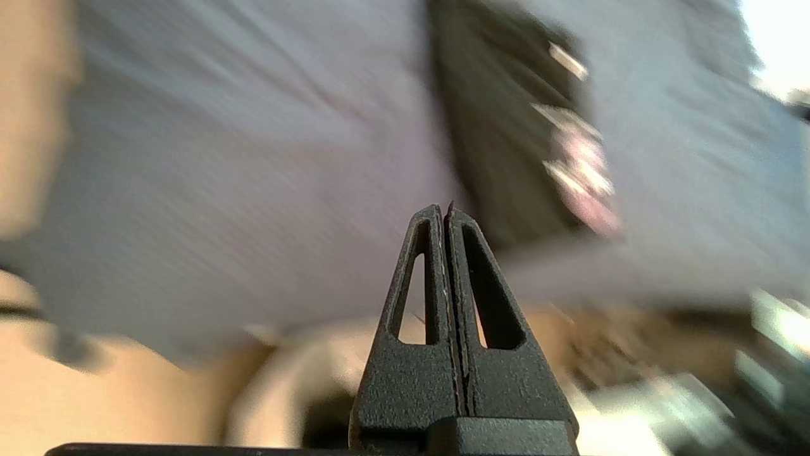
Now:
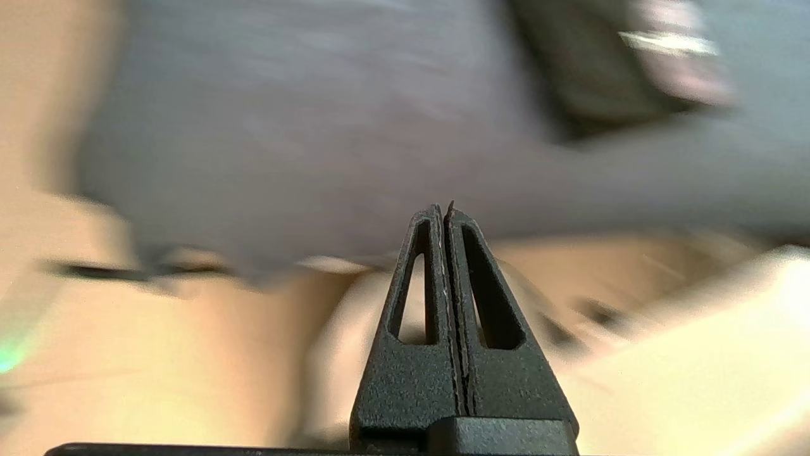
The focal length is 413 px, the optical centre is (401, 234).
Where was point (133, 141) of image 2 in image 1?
[74, 266]
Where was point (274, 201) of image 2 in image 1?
[216, 317]
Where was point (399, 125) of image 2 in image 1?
[341, 249]
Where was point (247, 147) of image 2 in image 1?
[195, 276]
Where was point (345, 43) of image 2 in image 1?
[297, 176]
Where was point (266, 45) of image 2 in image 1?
[222, 180]
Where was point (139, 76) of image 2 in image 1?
[87, 205]
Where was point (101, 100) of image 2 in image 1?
[41, 224]
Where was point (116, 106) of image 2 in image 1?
[59, 232]
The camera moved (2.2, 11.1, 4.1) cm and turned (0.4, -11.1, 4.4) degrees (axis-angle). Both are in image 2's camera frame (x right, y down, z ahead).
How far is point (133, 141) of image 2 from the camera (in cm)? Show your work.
In image 1: (74, 266)
Lens distortion: small
Without the rotation = (74, 266) rotated by (-0.4, 11.1, -4.4) degrees = (191, 284)
Parallax in y = 284 - 141 = 143 px
Pixels from centre = 284 - 234 = 50 px
Depth = (focal length * move down - pixels from centre * move ahead) / parallax = (413 * 11.1 - 50 * 4.1) / 143 = (4584.3 - 205) / 143 = 4379.3 / 143 = 30.6 cm
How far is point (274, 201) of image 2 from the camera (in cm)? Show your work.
In image 1: (216, 317)
Lens distortion: small
Without the rotation = (216, 317) rotated by (-0.4, 11.1, -4.4) degrees = (312, 325)
Parallax in y = 325 - 201 = 124 px
Pixels from centre = 325 - 234 = 91 px
Depth = (focal length * move down - pixels from centre * move ahead) / parallax = (413 * 11.1 - 91 * 4.1) / 124 = (4584.3 - 373.1) / 124 = 4211.2 / 124 = 34.0 cm
